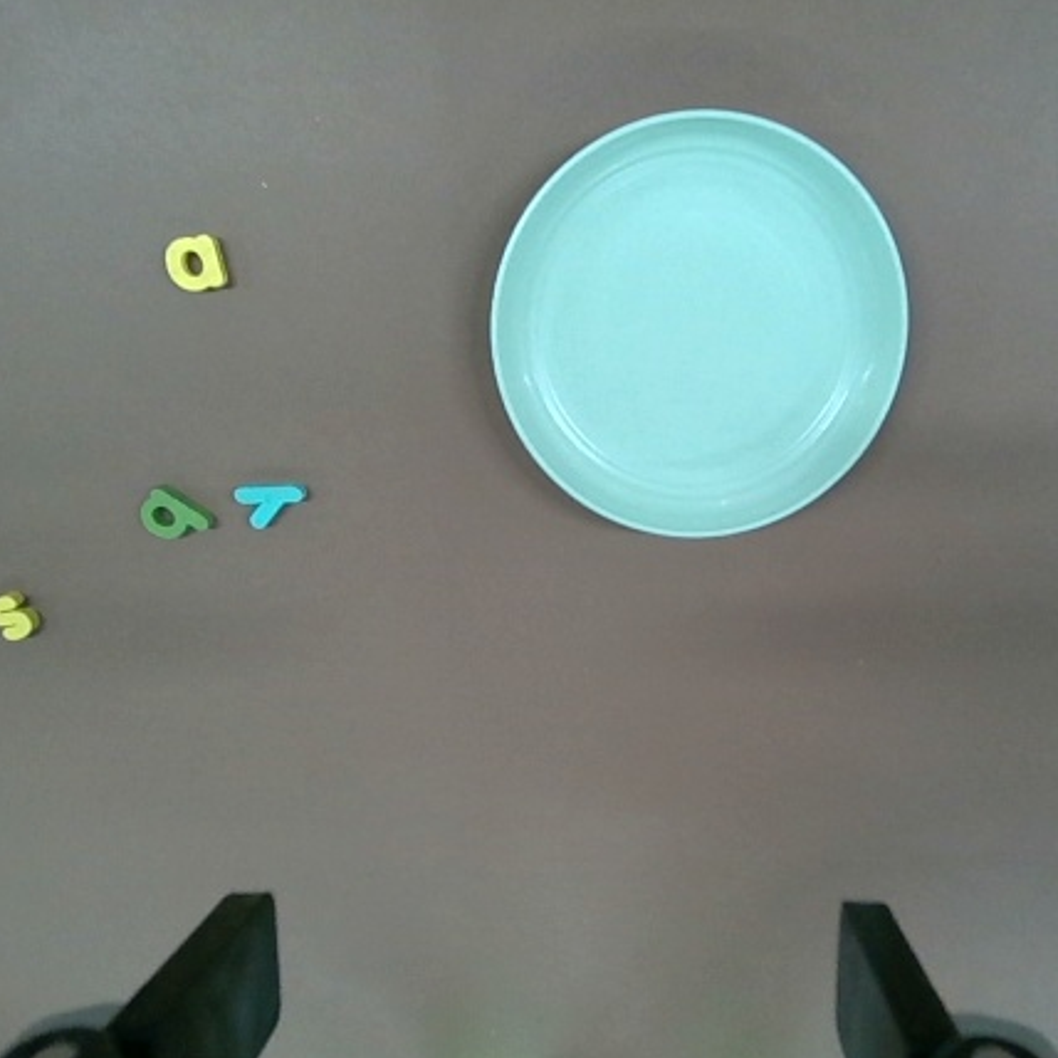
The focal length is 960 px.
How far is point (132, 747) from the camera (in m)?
0.551
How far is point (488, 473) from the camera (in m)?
0.500
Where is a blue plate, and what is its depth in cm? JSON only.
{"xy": [703, 297], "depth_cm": 46.9}
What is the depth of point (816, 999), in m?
0.630
